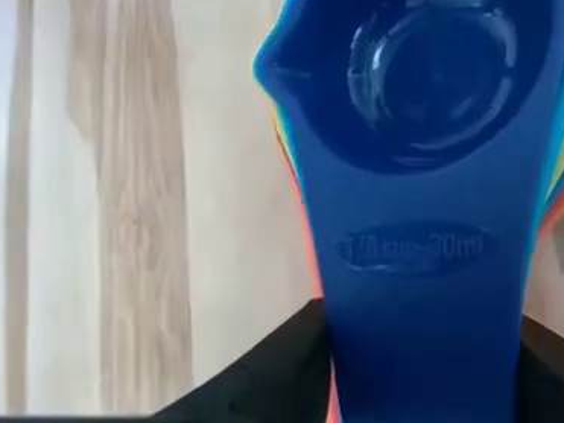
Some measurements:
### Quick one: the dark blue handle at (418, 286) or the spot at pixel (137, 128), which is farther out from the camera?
The spot at pixel (137, 128)

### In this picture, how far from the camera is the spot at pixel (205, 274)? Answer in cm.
Roughly 19.3 cm

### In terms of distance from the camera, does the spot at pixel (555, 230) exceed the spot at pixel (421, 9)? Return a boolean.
True

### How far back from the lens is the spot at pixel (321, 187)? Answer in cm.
Roughly 9.0 cm

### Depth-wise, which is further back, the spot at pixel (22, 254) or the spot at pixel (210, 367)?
The spot at pixel (22, 254)

